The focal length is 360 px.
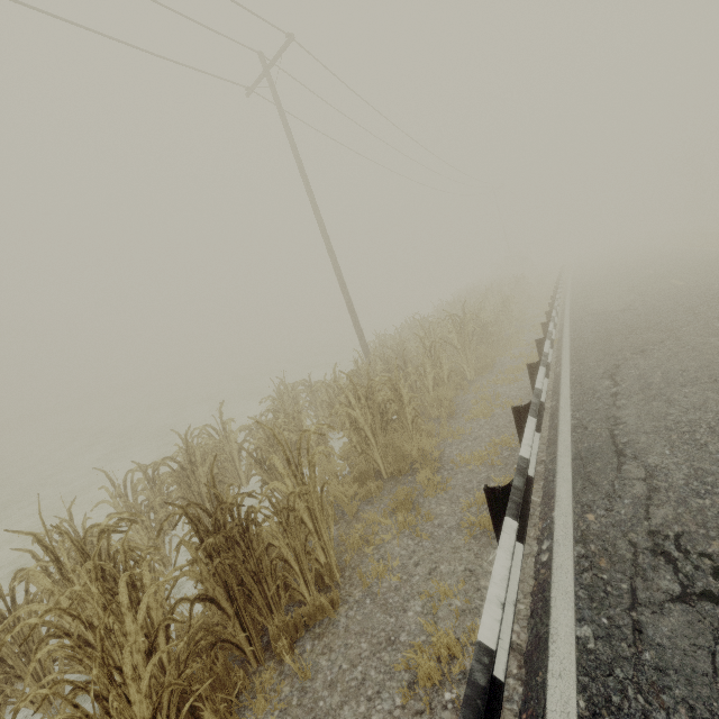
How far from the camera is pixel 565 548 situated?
3314mm

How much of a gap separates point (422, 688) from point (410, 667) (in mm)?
166

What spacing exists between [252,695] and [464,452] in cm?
420

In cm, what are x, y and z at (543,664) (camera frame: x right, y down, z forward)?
(126, 209, 246)

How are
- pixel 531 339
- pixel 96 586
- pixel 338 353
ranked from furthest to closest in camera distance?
1. pixel 338 353
2. pixel 531 339
3. pixel 96 586

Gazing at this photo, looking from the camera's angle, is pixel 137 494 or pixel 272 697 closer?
pixel 272 697

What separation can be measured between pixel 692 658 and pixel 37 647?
15.2 feet

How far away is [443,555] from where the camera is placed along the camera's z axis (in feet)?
12.8

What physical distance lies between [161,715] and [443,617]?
2.38 meters

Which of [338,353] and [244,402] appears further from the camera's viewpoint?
[338,353]

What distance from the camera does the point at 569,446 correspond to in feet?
16.3

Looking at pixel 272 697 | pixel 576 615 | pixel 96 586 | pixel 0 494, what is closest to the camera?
pixel 96 586

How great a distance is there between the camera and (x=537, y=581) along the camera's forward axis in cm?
316

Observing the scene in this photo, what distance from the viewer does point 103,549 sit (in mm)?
4887

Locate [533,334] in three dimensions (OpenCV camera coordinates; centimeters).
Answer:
(640, -93, 1327)

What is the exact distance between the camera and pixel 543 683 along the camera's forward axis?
2354 mm

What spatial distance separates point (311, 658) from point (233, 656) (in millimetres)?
847

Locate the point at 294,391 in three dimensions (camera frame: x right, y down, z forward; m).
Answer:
(-1.80, 0.89, 10.03)

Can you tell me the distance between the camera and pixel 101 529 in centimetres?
325

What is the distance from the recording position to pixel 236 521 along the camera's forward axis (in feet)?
10.8

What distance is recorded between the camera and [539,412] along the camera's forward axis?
4.77 m

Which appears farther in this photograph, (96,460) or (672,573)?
(96,460)
